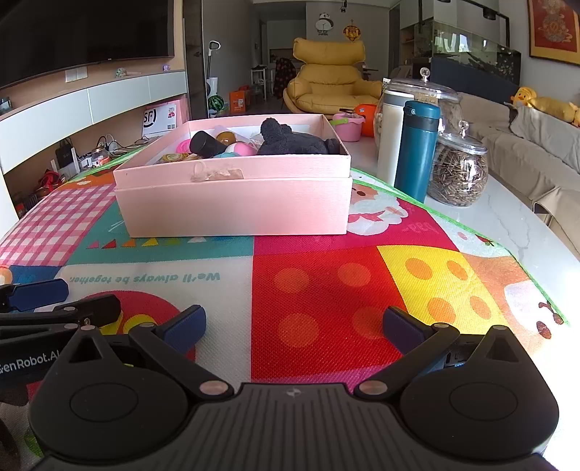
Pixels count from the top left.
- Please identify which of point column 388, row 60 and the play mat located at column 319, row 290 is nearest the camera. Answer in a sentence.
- Of point column 388, row 60 and the play mat located at column 319, row 290, the camera is closer to the play mat located at column 319, row 290.
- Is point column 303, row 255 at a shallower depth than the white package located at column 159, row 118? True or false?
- True.
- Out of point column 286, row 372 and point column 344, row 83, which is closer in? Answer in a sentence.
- Of point column 286, row 372 and point column 344, row 83, nearest the camera position is point column 286, row 372.
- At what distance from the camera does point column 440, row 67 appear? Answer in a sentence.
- Relative to the camera, point column 440, row 67 sits at a depth of 1572 mm.
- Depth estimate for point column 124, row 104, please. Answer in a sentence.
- In this image, the depth of point column 124, row 104 is roughly 1153 mm.
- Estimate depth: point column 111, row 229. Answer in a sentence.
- The z-distance from the camera to point column 111, row 229 is 234 mm.
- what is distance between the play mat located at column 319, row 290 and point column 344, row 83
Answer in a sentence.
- The distance from the play mat located at column 319, row 290 to point column 344, row 83 is 2372 mm.
